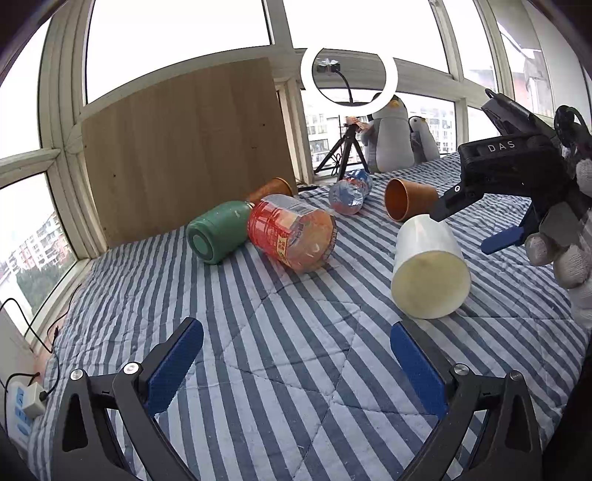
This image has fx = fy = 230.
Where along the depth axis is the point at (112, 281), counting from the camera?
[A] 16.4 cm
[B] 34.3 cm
[B] 34.3 cm
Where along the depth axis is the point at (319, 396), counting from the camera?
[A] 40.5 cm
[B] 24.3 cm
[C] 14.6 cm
[C] 14.6 cm
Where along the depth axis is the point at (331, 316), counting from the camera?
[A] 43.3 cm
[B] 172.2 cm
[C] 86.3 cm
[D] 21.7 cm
[D] 21.7 cm
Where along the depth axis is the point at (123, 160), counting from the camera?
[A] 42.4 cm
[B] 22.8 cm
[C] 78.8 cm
[A] 42.4 cm
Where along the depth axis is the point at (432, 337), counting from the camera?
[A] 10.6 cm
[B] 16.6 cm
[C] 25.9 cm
[B] 16.6 cm
